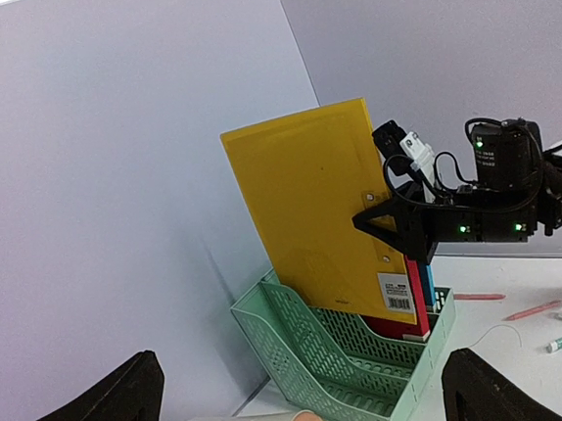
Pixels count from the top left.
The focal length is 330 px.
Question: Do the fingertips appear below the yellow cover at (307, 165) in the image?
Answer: yes

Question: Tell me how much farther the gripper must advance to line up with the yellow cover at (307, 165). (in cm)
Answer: about 32.3 cm

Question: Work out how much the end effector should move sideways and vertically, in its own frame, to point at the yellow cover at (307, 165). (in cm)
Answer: right by 0.6 cm and down by 4.1 cm

